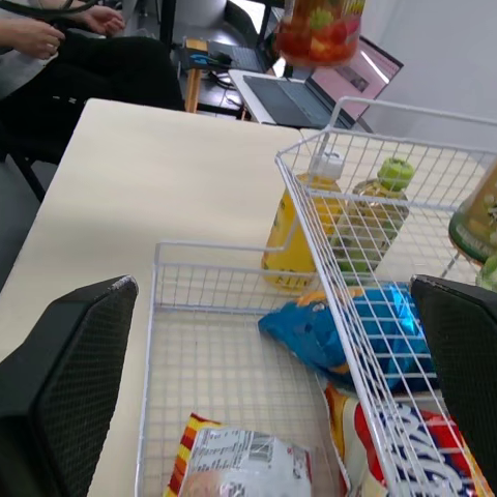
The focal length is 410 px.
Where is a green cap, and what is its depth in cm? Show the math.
Position in the image: (396, 173)
Endpoints: (387, 189), (403, 160)
Span in pixels = √((403 - 387)² + (189 - 160)²) = 33 px
Physical span ≈ 3.0 cm
Distance from the camera = focal length · physical span / span in pixels = 410 · 3.0 / 33 = 37.3 cm
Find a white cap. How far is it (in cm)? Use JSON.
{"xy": [329, 166], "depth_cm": 35.0}
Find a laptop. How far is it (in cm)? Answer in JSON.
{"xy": [297, 104], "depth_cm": 118.2}
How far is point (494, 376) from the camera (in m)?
0.07
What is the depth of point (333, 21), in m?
0.27
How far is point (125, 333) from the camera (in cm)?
9.4
